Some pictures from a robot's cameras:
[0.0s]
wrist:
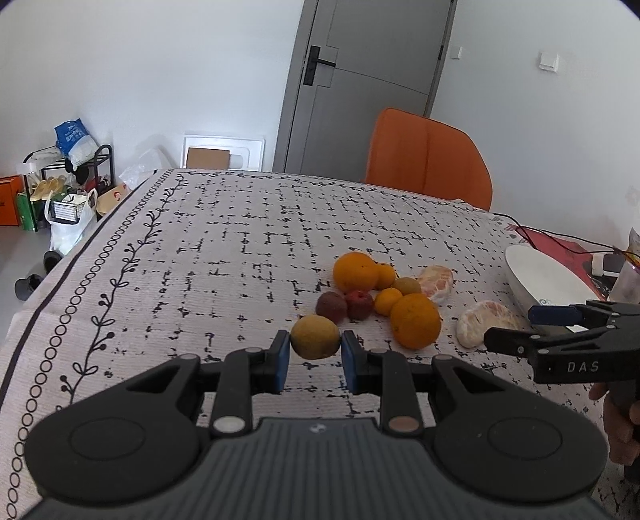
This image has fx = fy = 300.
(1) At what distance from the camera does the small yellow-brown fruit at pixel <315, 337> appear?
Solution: about 146 mm
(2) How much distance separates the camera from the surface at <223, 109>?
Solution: about 1403 mm
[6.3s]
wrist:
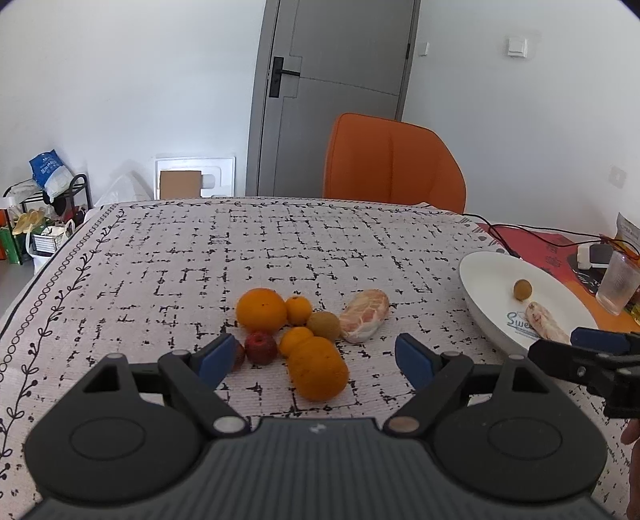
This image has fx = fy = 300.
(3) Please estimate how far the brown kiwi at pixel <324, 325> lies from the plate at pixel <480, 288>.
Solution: about 206 mm
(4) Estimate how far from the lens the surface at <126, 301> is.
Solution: about 231 mm
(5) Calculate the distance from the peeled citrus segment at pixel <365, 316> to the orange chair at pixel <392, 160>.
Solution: about 681 mm
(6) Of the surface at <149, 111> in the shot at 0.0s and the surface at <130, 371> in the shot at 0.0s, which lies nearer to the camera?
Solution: the surface at <130, 371> in the shot at 0.0s
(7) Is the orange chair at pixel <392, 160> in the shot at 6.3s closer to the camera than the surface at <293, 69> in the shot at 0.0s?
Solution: yes
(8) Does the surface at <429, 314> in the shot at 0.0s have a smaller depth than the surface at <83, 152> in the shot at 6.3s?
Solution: yes
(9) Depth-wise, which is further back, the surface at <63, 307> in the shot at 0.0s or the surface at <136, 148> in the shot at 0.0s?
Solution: the surface at <136, 148> in the shot at 0.0s
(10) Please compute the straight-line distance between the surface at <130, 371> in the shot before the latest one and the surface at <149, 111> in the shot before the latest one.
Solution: about 1704 mm
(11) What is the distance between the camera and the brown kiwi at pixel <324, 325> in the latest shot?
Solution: about 228 mm
